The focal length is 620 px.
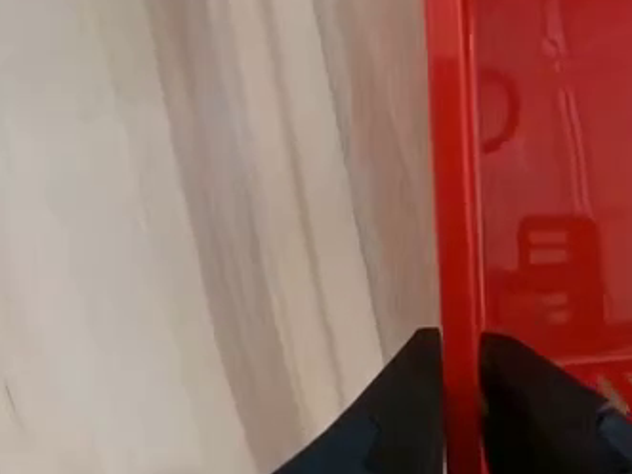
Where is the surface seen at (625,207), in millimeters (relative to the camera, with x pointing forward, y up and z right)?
(222, 11, 119)

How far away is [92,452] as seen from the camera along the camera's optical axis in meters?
0.304

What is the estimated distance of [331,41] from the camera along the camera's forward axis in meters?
0.275

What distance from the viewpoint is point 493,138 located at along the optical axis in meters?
0.226

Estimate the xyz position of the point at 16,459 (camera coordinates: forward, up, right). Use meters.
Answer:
(0.306, -0.104, -0.137)

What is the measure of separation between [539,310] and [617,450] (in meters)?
0.176

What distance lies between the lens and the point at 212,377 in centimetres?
29.7

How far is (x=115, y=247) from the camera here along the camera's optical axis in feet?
0.955

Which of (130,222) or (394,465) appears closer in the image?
(394,465)

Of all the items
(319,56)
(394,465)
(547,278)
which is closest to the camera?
(394,465)

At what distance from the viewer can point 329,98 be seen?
0.278 m

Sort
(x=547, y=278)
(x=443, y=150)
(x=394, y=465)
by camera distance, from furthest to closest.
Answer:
(x=547, y=278) → (x=443, y=150) → (x=394, y=465)

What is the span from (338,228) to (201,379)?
3.77 inches

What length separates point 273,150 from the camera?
0.926ft

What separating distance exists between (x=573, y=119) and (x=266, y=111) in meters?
0.132

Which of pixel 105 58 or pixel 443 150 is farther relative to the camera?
pixel 105 58

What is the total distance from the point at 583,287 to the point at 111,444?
22.6 cm

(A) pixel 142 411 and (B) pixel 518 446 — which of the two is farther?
(A) pixel 142 411

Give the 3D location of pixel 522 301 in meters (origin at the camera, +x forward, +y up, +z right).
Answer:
(0.228, -0.025, 0.080)

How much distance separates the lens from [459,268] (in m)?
0.084

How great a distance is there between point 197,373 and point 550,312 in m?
0.164

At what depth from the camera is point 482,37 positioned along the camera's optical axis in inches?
8.79

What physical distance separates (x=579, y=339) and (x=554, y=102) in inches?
3.60
